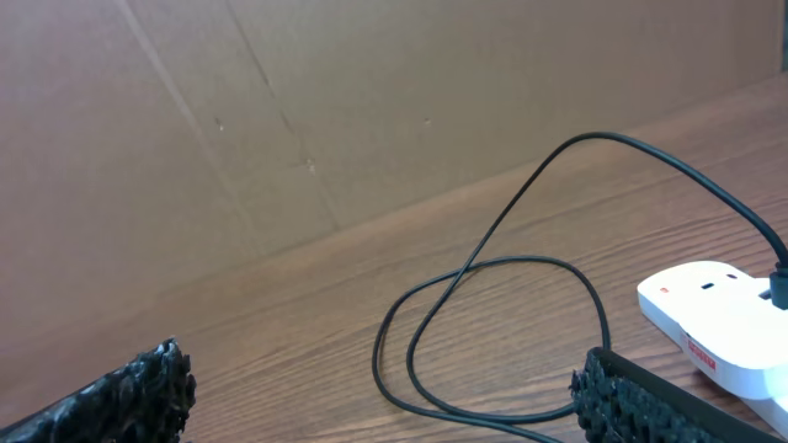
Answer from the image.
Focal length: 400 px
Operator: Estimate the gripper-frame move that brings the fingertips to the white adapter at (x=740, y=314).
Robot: 18.7 cm right, then 6.3 cm down, then 10.1 cm forward
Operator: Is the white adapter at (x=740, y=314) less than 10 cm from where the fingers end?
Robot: no
